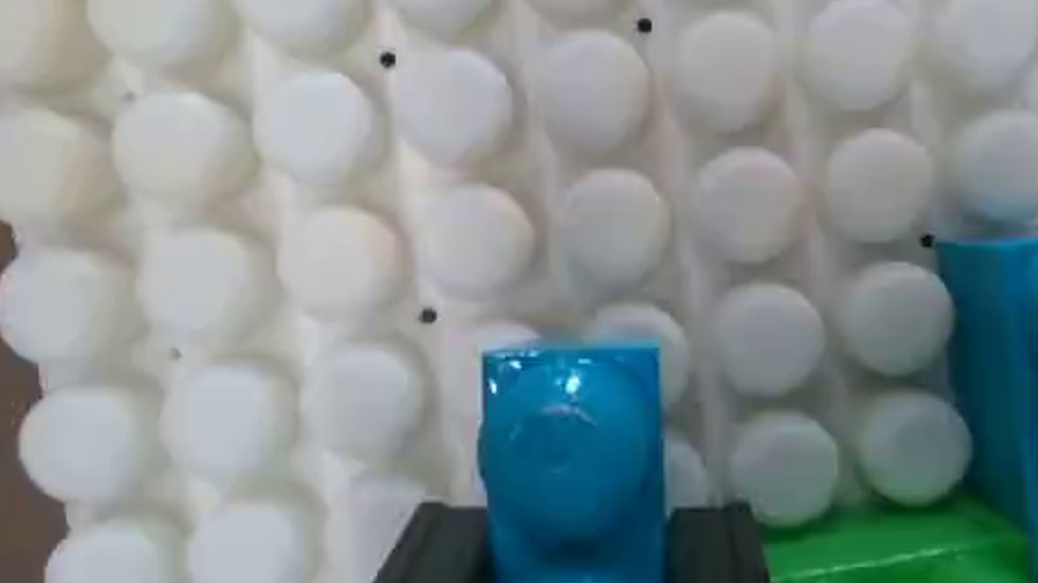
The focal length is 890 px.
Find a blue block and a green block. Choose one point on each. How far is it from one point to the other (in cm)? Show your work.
Blue block: pixel (570, 565), depth ≈ 12.6 cm
Green block: pixel (908, 574), depth ≈ 18.7 cm
Offset in the image plane ≈ 7.1 cm
Depth offset = 18.7 − 12.6 = 6.1 cm
Total distance = √(offset in the image plane² + depth offset²) = √(7.1² + 6.1²) = 9.4 cm
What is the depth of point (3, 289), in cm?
19.5
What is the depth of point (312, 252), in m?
0.199
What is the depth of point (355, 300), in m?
0.200
